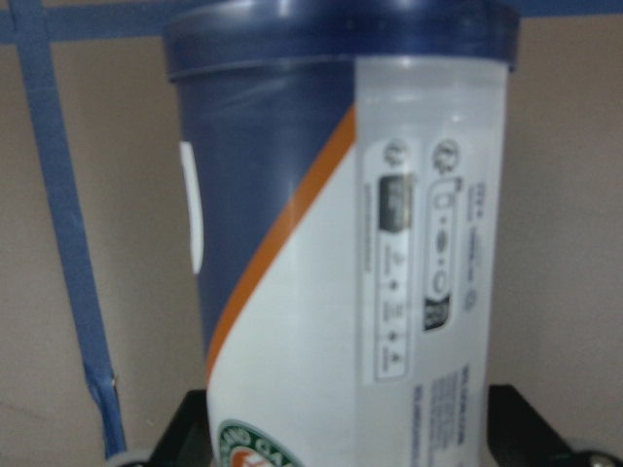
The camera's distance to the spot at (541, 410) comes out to 177 millimeters.
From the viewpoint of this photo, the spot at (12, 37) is 139 millimeters away.
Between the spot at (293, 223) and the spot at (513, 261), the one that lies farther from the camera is the spot at (513, 261).
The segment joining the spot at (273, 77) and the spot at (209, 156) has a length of 20 millimeters.
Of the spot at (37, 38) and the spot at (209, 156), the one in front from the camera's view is the spot at (209, 156).
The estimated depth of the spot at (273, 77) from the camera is 75 millimeters.
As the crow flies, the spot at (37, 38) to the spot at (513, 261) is 174 millimeters.
